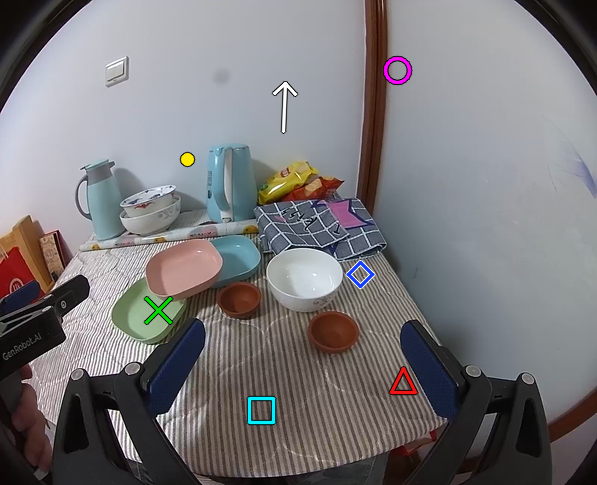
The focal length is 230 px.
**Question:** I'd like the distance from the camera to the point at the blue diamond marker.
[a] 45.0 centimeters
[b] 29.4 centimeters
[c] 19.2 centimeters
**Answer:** a

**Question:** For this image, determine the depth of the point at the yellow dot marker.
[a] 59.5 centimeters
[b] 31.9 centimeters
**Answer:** a

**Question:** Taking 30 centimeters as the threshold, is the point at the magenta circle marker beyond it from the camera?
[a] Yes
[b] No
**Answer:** a

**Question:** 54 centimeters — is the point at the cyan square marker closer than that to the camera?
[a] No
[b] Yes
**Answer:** b

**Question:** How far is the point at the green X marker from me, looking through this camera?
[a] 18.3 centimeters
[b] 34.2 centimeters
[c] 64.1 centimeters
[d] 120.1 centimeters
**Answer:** b

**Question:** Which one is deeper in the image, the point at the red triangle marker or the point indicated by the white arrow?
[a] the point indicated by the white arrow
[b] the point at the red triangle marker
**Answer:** a

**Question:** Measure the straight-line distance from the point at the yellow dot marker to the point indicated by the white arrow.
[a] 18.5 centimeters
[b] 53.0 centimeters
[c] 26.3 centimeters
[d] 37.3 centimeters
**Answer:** d

